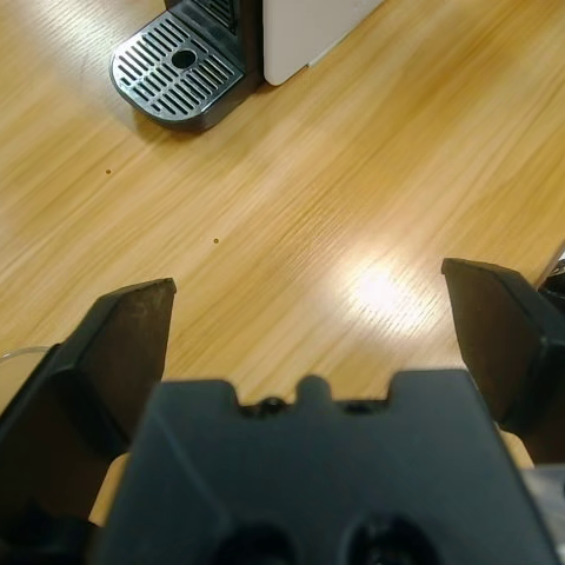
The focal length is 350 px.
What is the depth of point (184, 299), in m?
0.262
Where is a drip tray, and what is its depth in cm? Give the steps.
Location: (172, 75)
Edges: (131, 37), (208, 107)
Span in pixels = √((208 − 131)² + (107 − 37)²) = 104 px
Physical span ≈ 8.2 cm
Distance = focal length × physical span / span in pixels = 350 × 8.2 / 104 = 27.6 cm
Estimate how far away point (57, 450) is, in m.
0.071
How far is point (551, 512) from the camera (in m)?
0.044
